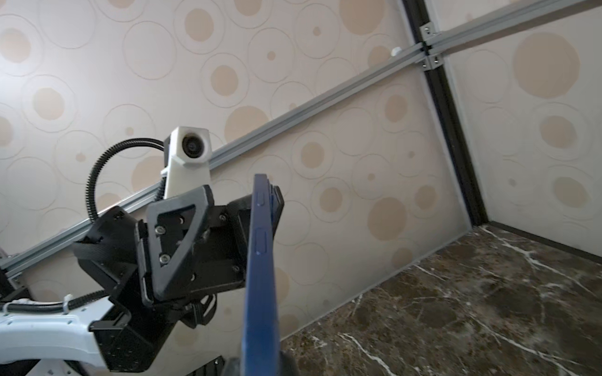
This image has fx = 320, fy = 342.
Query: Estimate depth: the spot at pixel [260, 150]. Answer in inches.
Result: 27.7 inches.
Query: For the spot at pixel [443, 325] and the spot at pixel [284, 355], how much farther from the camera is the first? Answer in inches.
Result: 20.2 inches.
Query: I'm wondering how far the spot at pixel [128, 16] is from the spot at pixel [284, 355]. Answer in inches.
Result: 27.8 inches.
